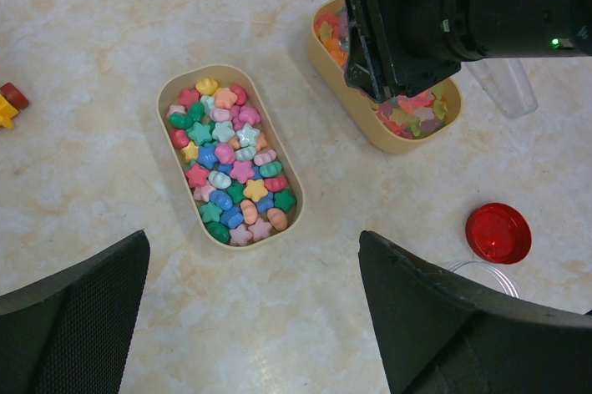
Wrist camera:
- the red lid width across: 7 cm
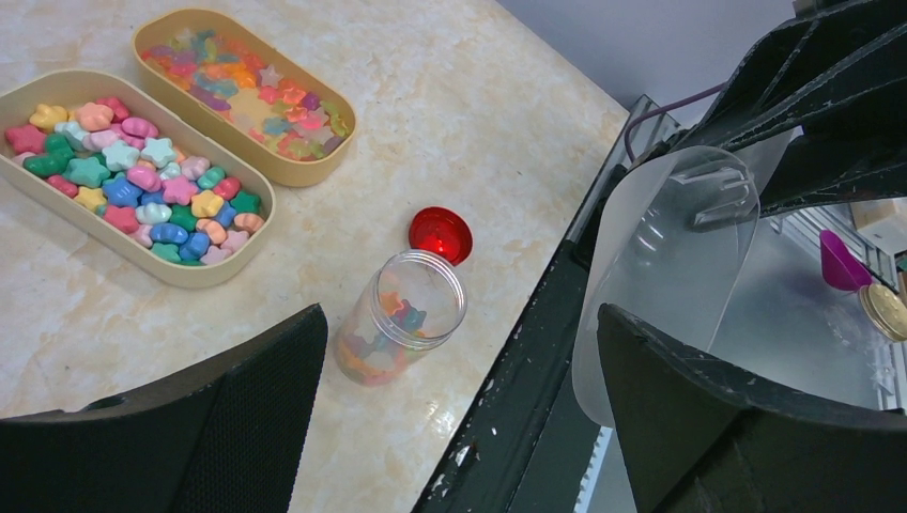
- the jar at (408, 314) width across: 6 cm
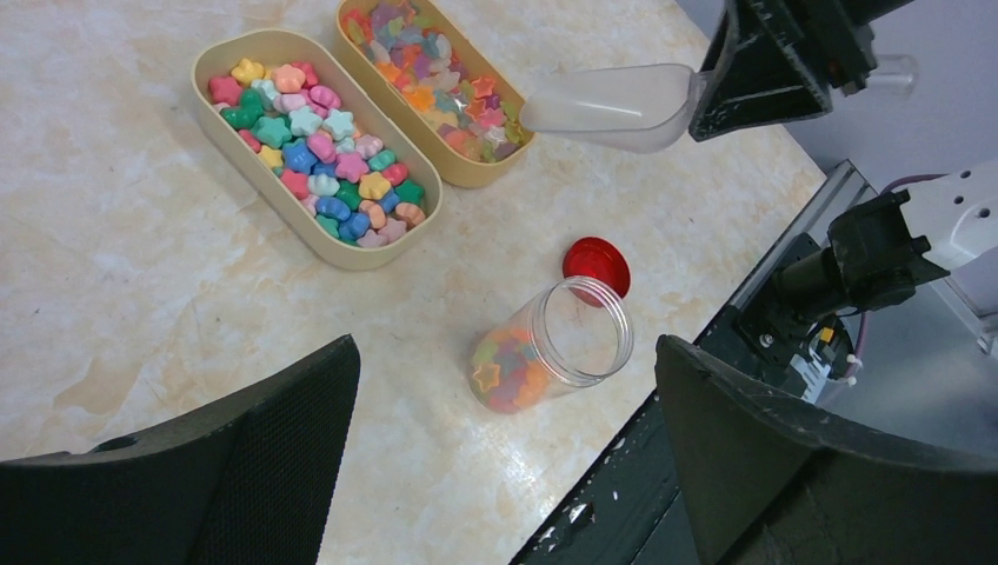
- the translucent scoop width across: 5 cm
